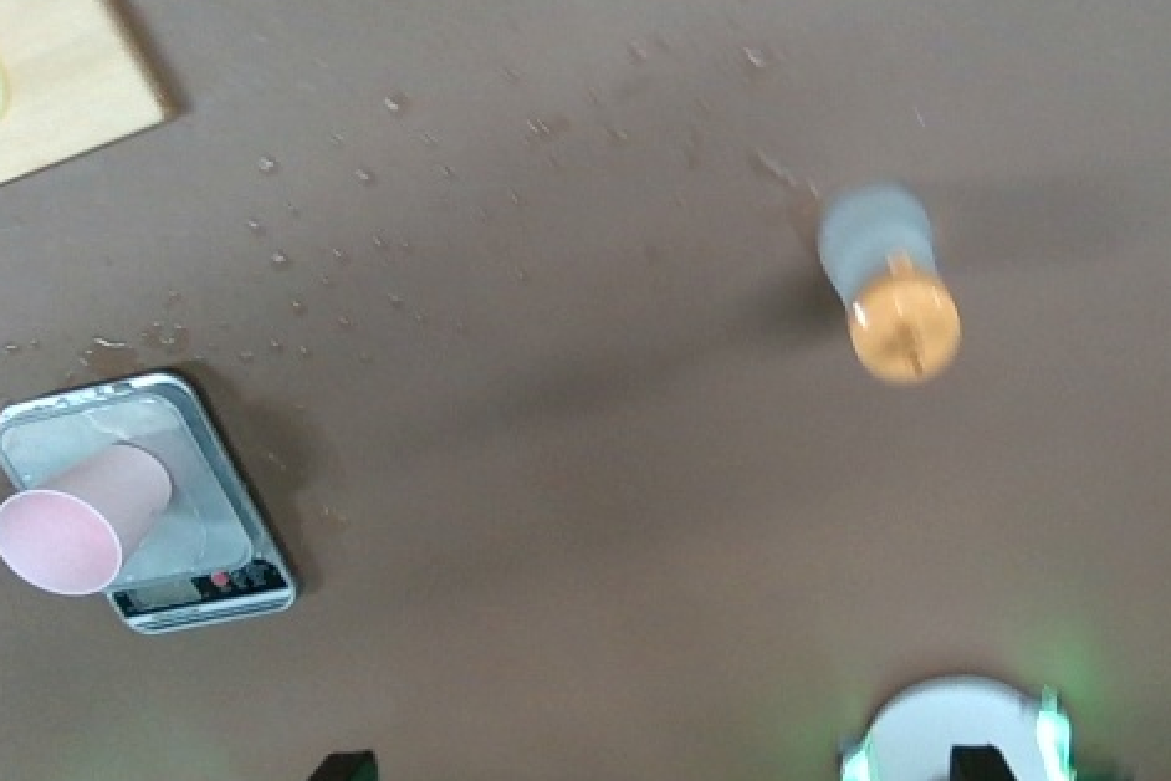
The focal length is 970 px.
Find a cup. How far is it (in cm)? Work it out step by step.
Pixel: (65, 536)
Edges: (62, 473), (116, 577)
Span in pixels = sqrt((116 - 62)^2 + (577 - 473)^2) = 117 px
Physical span: about 7.1 cm
Distance = focal length * physical span / span in pixels = 970 * 7.1 / 117 = 58.9 cm
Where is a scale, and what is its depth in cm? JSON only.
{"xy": [210, 565], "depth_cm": 70.2}
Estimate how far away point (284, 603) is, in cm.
73.5
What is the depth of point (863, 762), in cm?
77.8
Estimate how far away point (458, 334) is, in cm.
65.2
